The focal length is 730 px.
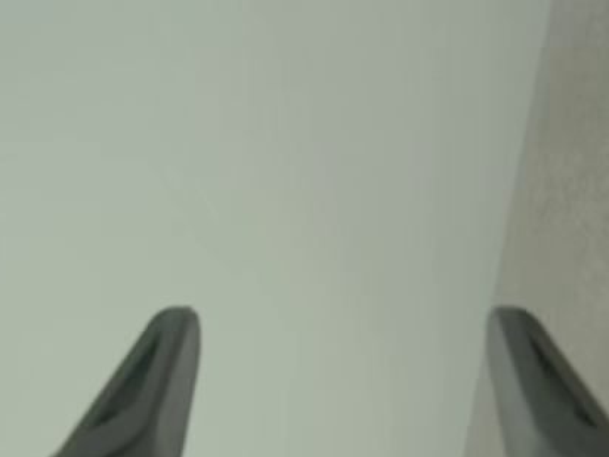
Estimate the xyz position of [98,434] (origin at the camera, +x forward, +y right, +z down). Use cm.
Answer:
(8.3, -2.4, 2.4)

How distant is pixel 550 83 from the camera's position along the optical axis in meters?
0.364

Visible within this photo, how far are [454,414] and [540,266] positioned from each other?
48.2 centimetres

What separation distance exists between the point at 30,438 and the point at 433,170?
55.0 cm

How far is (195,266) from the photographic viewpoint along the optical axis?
71.4 cm

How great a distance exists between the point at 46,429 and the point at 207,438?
0.183 metres

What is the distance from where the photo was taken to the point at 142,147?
656mm

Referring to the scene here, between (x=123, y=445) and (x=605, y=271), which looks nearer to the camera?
(x=123, y=445)

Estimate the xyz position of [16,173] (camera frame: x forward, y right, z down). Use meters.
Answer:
(0.667, -0.261, -0.049)

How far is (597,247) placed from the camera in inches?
11.46

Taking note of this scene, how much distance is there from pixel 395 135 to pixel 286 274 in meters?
0.176

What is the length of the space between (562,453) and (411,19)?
1.849 feet

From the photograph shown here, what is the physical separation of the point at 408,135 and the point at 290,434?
1.249ft

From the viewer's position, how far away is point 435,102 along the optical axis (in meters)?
0.634

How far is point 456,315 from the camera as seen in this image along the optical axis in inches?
29.15

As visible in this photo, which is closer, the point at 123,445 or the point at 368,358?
the point at 123,445

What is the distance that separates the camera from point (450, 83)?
2.054ft

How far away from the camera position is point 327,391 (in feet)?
2.590

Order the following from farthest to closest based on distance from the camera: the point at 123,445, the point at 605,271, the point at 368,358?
the point at 368,358, the point at 605,271, the point at 123,445

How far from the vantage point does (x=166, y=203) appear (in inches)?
26.82

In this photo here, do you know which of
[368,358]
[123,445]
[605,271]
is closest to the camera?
[123,445]

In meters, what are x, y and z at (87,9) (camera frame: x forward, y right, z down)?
(0.600, -0.174, -0.176)
